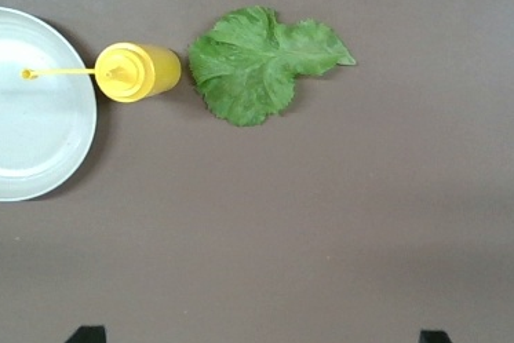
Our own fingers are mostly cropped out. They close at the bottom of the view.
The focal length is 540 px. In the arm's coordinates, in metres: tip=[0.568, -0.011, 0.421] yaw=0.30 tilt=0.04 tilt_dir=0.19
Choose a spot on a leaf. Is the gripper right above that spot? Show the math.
Leaf: at (245, 64)
Going straight down, the gripper lands at: (274, 156)
Gap right in the picture ≈ -0.028 m
Gap up in the picture ≈ 0.100 m
Picture right, in the arm's axes = (cos(yaw), sin(yaw)) = (cos(0.30), sin(0.30)) = (0.955, 0.296)
Picture up, in the arm's axes = (-sin(yaw), cos(yaw)) = (-0.296, 0.955)
Move = gap right × picture right + gap up × picture up = -0.028 × (0.955, 0.296) + 0.100 × (-0.296, 0.955) = (-0.056, 0.087) m
Goal = tip + move = (0.568, -0.011) + (-0.056, 0.087) = (0.512, 0.076) m
Distance to move = √((-0.056)² + 0.087²) = 0.103 m
Lined up (within 0.02 m)? 0.103 ≥ 0.02, so no
